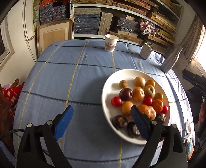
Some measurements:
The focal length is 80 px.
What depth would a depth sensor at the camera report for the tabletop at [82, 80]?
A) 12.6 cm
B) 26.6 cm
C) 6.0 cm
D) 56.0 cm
B)

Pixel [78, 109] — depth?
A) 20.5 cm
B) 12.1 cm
A)

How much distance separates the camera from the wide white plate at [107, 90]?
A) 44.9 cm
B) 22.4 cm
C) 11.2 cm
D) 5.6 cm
B)

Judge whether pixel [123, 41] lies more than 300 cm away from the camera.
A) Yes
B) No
B)

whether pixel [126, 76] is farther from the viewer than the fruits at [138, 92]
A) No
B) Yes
B)

